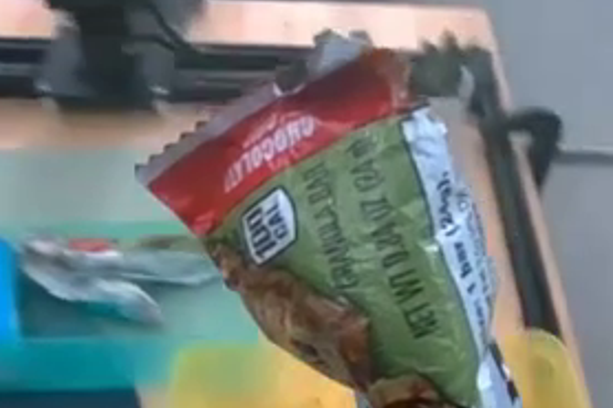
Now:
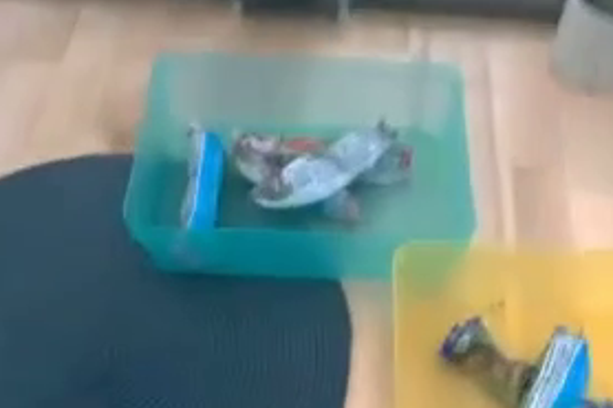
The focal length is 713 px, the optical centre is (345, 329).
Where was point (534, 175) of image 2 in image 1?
hidden
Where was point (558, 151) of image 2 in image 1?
hidden
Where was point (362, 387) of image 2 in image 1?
out of view
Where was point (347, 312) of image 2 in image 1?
out of view
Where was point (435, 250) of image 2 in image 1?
[224, 349]
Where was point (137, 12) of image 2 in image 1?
out of view
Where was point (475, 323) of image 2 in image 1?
out of view
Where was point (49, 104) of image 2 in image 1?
out of view
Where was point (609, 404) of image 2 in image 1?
out of view
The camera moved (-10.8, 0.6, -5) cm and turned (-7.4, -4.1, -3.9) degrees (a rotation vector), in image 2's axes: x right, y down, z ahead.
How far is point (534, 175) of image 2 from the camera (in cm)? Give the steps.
Same point in image 1: hidden, so can't triangulate
Estimated depth ~ 62.8 cm
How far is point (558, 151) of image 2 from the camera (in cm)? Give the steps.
Same point in image 1: hidden, so can't triangulate
Estimated depth ~ 64.3 cm
